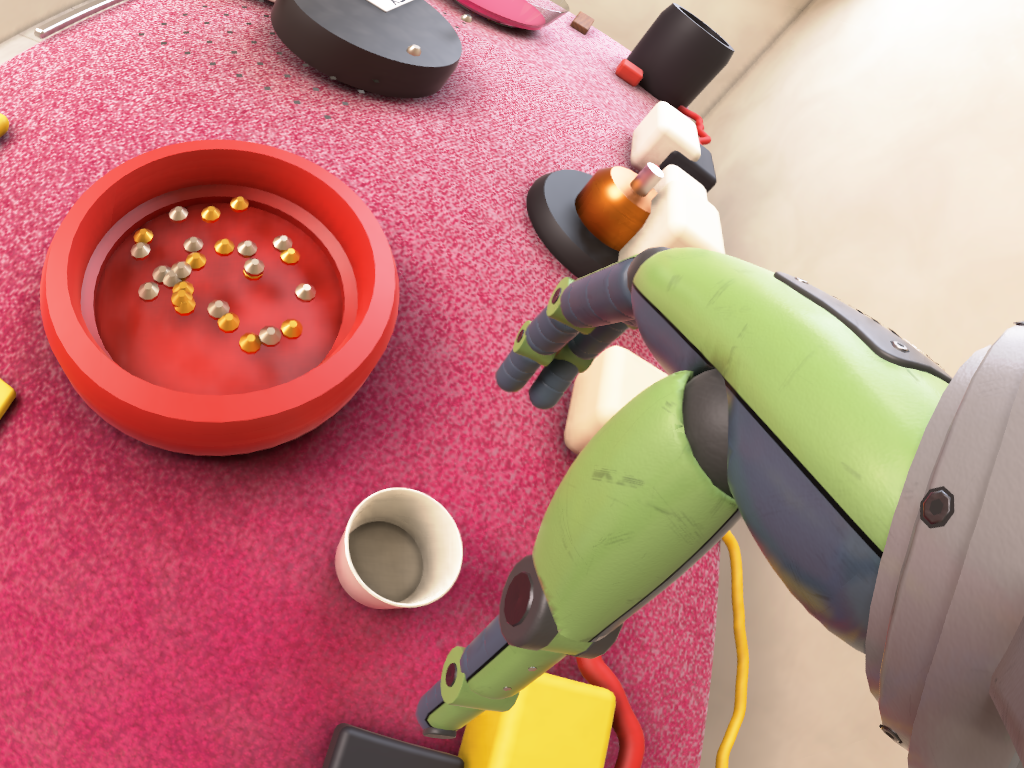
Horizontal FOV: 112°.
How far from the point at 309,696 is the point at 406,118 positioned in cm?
61.1

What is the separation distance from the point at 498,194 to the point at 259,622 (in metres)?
0.507

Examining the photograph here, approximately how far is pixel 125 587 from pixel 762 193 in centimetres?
192.2

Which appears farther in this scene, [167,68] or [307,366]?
[167,68]

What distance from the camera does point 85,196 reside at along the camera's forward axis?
0.274 meters

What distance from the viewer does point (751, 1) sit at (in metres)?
1.904

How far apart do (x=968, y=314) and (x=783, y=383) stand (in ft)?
3.414

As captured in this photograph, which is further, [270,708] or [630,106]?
[630,106]

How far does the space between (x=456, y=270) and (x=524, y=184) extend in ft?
0.682

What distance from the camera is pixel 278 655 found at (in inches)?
10.41

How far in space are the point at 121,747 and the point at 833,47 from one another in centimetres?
248.9

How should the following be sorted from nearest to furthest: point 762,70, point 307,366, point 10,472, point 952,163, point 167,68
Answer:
point 10,472 → point 307,366 → point 167,68 → point 952,163 → point 762,70

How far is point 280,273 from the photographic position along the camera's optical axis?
387 millimetres

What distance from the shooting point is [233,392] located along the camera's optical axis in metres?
0.324

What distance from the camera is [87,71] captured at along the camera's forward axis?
0.379 meters

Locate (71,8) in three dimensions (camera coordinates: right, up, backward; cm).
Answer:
(-199.7, 170.2, -132.7)

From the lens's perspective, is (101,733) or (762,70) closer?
(101,733)

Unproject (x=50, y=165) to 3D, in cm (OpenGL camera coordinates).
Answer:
(-42.1, 19.9, -31.7)

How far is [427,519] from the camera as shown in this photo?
31.6 cm

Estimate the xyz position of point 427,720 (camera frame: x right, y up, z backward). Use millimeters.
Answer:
(-25, -101, -134)

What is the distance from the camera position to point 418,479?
0.371 m

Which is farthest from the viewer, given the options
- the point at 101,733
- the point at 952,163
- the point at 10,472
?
the point at 952,163

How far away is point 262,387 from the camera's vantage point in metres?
0.337
